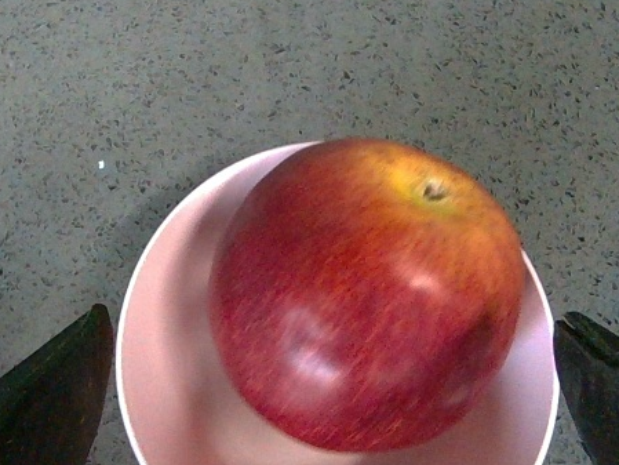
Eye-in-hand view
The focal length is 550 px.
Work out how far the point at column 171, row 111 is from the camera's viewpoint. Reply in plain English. Measured from the camera, the point at column 171, row 111 is 226 mm away.
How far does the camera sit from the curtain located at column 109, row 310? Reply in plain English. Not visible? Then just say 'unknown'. unknown
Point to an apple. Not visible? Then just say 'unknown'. column 370, row 293
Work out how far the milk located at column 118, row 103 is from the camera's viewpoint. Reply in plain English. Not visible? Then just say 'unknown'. unknown
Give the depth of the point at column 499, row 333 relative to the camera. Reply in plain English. The depth of the point at column 499, row 333 is 122 mm.
